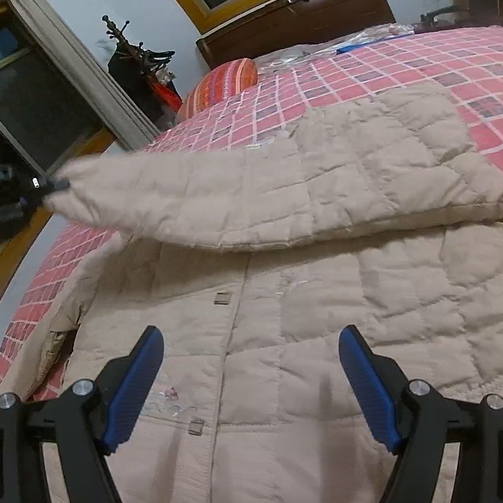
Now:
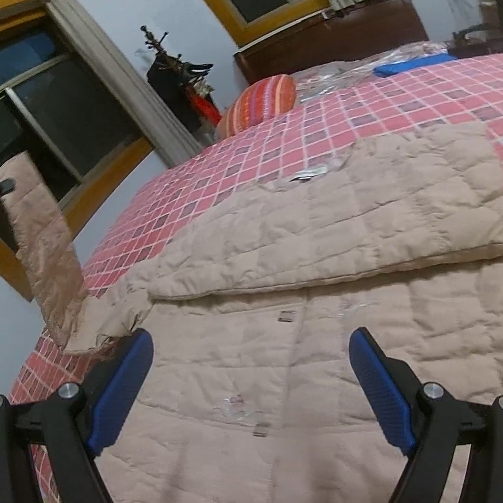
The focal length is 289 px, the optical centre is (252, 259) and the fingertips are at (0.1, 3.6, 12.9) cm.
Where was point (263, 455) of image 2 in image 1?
[198, 457]
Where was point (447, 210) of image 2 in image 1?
[398, 171]
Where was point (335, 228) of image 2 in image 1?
[273, 195]
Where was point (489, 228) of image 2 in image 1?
[446, 188]
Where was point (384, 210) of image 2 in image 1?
[329, 176]
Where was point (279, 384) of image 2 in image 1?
[212, 375]
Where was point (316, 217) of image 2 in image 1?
[256, 186]
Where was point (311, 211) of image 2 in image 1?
[251, 181]
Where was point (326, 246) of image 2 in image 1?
[261, 213]
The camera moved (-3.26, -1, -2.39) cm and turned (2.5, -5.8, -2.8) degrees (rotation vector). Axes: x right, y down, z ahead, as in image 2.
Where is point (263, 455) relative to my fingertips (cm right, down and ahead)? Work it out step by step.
In image 1: (198, 457)
Lens distortion: too large to triangulate
Depth ≈ 16.7 cm
Right of the camera ≈ 0.8 cm
Down from the camera ≈ 13.6 cm
From the fingertips = (right, down, depth) − fingertips = (0.8, 13.6, 16.7) − (0.1, 3.6, 12.9) = (0.7, 10.0, 3.8) cm
Would the fingertips close on that exact spot? no
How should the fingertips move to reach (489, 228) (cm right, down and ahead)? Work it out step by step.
In image 1: (446, 188)
Lens distortion: too large to triangulate
Depth ≈ 15.9 cm
Right of the camera ≈ 17.5 cm
Down from the camera ≈ -2.3 cm
From the fingertips = (right, down, depth) − fingertips = (17.5, -2.3, 15.9) − (0.1, 3.6, 12.9) = (17.4, -5.9, 3.0) cm
Would the fingertips close on that exact spot? no
